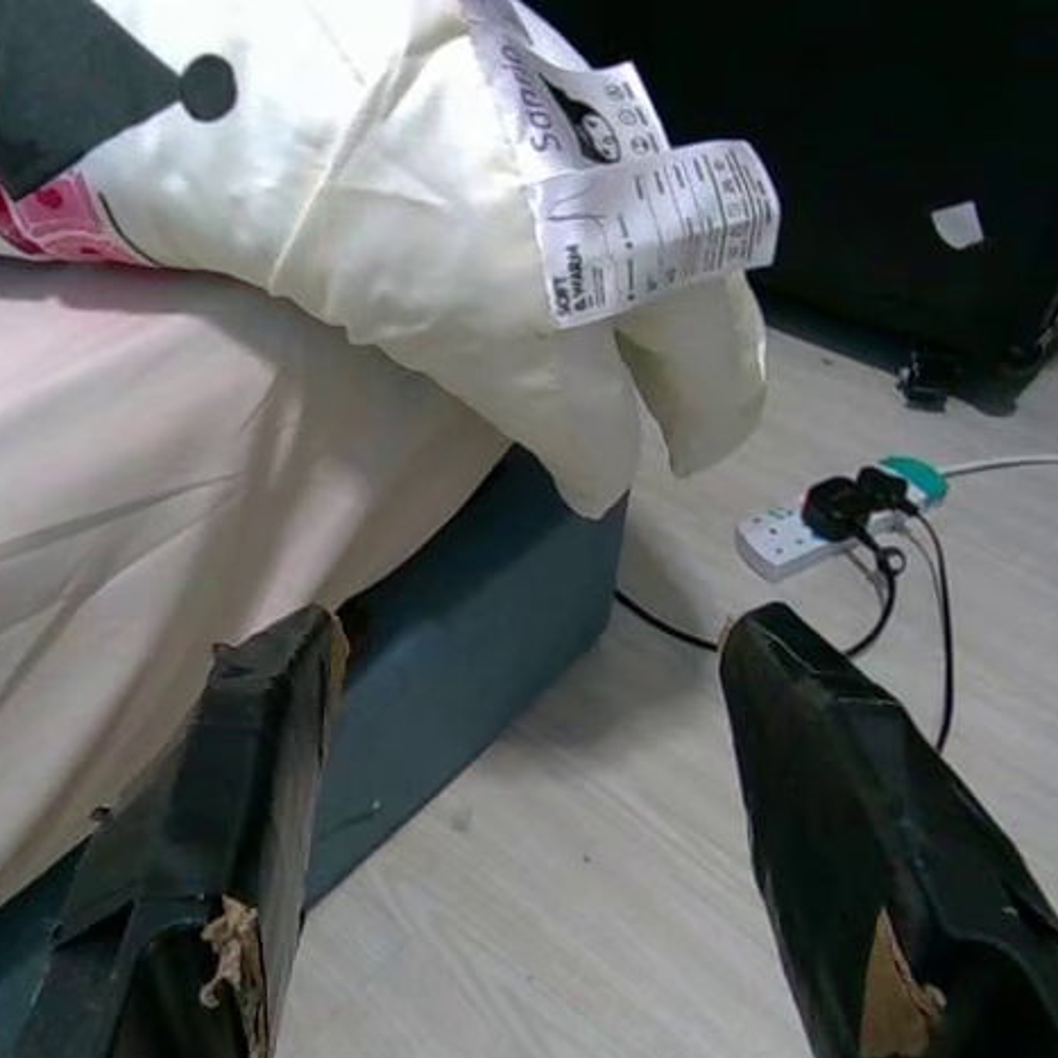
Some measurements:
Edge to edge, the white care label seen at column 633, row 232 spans 4.4 cm.
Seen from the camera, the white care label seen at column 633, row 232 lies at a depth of 31.6 cm.
